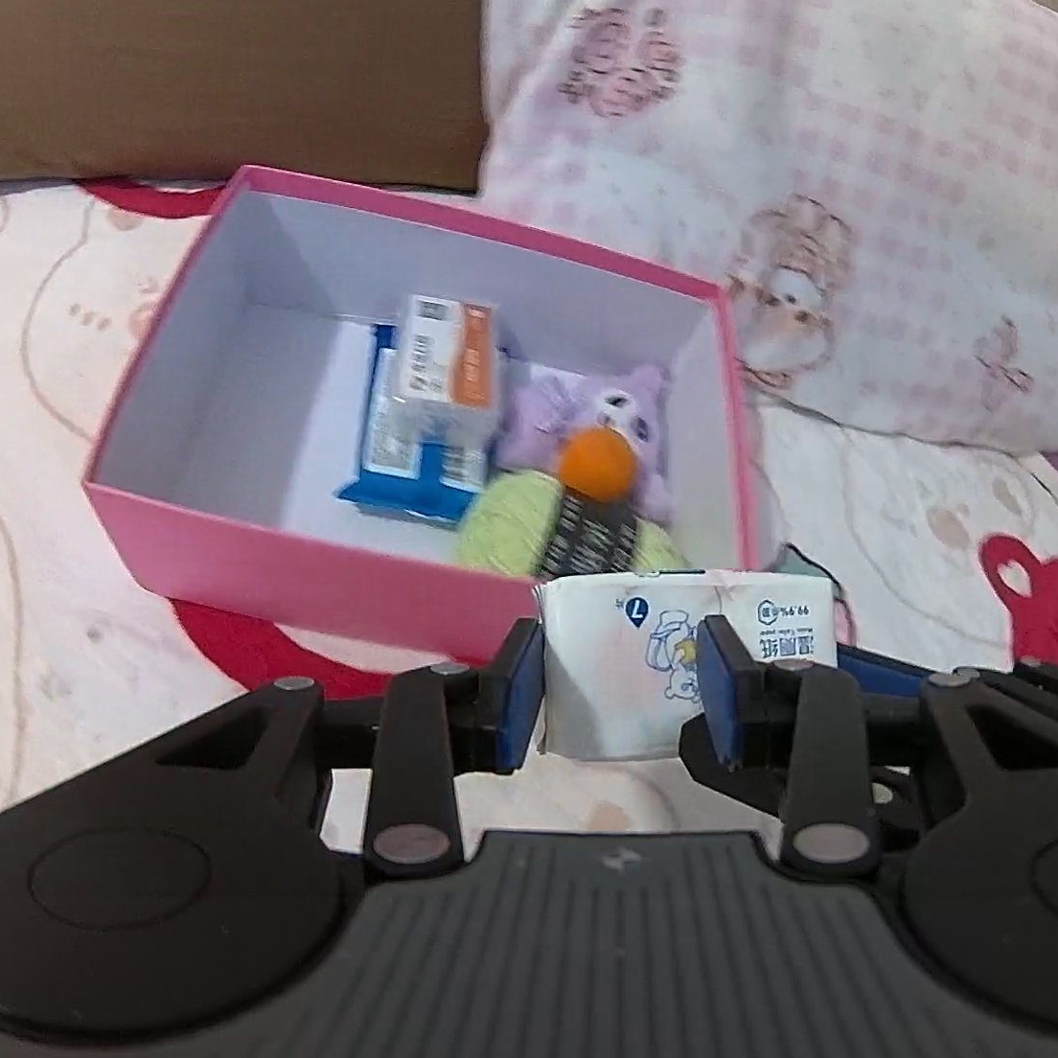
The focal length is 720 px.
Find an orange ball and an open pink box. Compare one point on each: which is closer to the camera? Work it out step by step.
Orange ball: at (600, 459), depth ~ 37.4 cm
Open pink box: at (274, 560), depth ~ 25.5 cm
Depths: 25.5 < 37.4
Closer to the camera: open pink box
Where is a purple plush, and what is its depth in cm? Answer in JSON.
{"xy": [609, 406], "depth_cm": 41.8}
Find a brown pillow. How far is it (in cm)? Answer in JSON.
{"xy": [178, 52], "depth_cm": 35.0}
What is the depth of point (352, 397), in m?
0.399
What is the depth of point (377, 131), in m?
0.433
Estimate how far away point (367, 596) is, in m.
0.282
